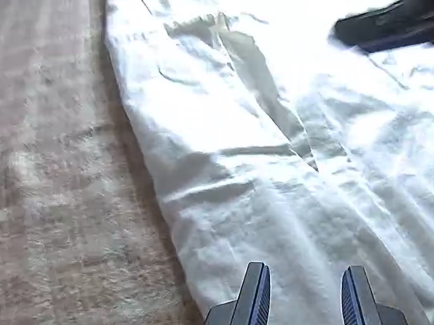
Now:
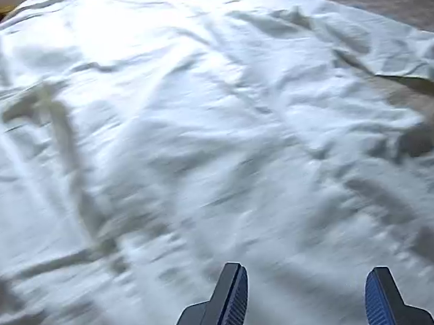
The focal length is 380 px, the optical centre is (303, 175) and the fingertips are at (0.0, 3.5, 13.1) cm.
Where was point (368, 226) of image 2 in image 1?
out of view
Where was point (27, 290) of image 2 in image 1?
[230, 165]
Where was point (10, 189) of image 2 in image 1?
[191, 90]
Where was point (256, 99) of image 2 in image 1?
[398, 78]
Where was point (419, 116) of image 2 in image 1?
out of view
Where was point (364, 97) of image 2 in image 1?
out of view
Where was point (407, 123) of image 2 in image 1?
out of view
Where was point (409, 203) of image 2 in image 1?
out of view
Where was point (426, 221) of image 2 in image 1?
out of view
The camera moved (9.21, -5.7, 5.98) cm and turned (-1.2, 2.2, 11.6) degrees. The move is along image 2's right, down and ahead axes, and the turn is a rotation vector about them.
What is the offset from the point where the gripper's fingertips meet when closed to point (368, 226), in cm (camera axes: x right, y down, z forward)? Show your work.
Match in image 1: out of view, so can't triangulate
Estimated depth ≈ 22.8 cm
Right of the camera = (x - centre x) × depth / focal length = (368 - 303) × 22.8 / 380 = 3.9 cm
Down from the camera = (y - centre y) × depth / focal length = (226 - 175) × 22.8 / 380 = 3.1 cm
Offset = (right, down, depth) - fingertips = (3.9, 3.1, 22.8) - (0.0, 3.5, 13.1) = (3.9, -0.4, 9.7) cm
If I closed now, would that point be between the fingertips? no
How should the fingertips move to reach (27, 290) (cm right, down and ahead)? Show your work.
Match in image 1: (230, 165)
Lens distortion: too large to triangulate
Estimated depth ≈ 15.6 cm
Right of the camera ≈ -14.7 cm
Down from the camera ≈ 6.1 cm
Offset = (right, down, depth) - fingertips = (-14.7, 6.1, 15.6) - (0.0, 3.5, 13.1) = (-14.7, 2.6, 2.5) cm
If I closed now, would that point be between the fingertips? no
